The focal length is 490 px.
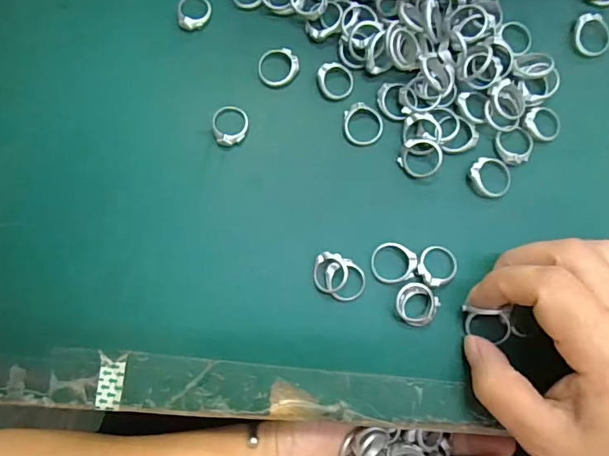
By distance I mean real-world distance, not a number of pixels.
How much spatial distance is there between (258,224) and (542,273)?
134 mm

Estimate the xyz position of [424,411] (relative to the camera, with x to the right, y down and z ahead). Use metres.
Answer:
(0.060, 0.093, 0.246)

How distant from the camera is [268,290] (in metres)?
0.254

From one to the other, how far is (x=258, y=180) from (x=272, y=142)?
22 millimetres

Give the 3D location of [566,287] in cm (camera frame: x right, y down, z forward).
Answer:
(10.7, 2.5, 20.7)

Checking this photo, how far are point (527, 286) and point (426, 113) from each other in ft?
0.345

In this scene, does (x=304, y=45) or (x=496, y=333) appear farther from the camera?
(x=304, y=45)

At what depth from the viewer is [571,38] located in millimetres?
286

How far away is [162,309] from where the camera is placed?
9.70 inches

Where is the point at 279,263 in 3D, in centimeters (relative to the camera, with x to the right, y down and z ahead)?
(-1.4, 1.9, 25.7)

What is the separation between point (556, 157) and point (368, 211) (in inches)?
4.18

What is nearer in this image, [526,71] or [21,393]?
[21,393]

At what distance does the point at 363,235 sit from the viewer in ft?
0.854

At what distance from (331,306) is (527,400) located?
0.098 metres

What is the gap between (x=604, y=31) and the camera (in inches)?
11.35

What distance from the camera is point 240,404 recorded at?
24.1cm

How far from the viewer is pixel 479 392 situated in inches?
8.98

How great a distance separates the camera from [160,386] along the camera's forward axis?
23.8 centimetres

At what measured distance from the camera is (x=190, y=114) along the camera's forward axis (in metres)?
0.264

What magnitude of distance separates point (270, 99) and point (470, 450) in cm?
22.7
